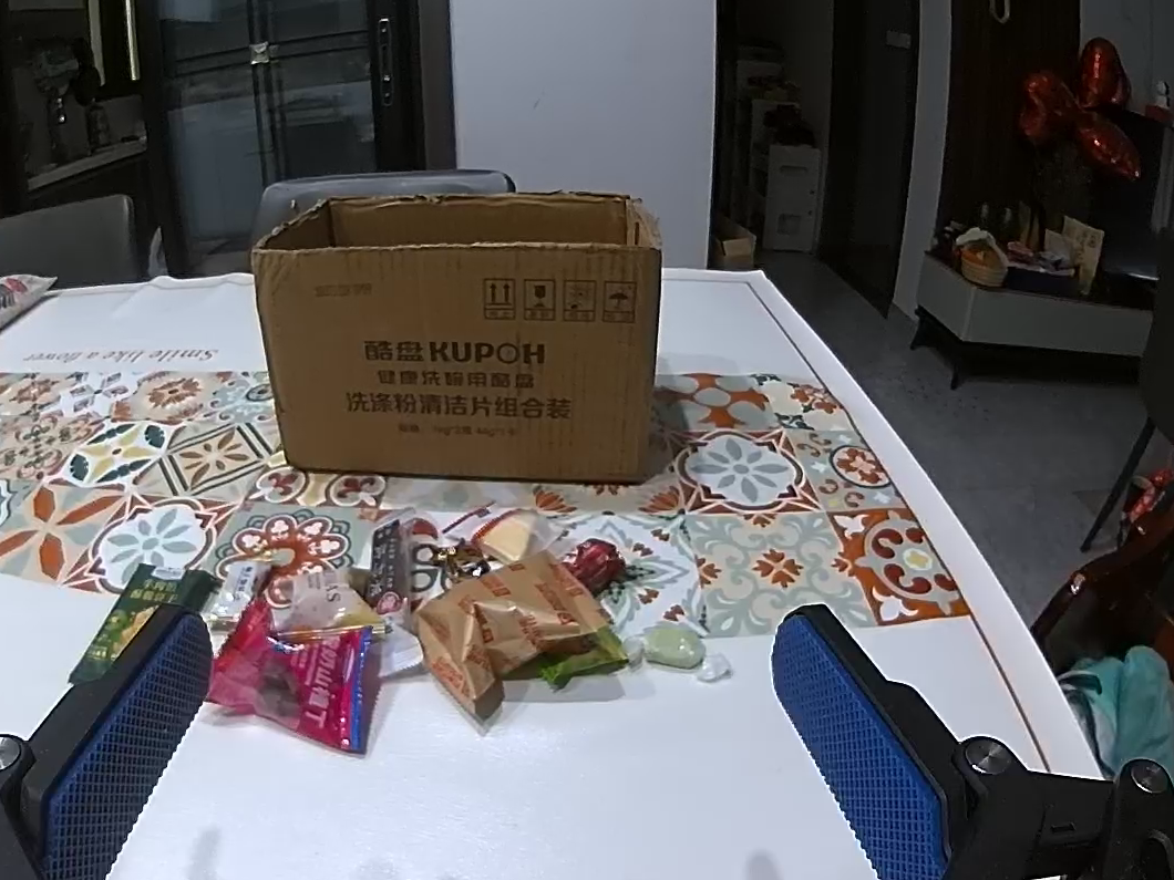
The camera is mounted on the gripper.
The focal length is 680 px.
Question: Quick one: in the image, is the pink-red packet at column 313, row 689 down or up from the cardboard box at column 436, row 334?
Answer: down

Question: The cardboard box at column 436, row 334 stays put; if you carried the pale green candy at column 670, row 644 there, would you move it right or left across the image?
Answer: left

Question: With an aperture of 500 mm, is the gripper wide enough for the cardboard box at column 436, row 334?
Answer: yes

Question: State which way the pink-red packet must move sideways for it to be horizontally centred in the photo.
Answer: right

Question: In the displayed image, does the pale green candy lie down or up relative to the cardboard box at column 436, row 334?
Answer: down

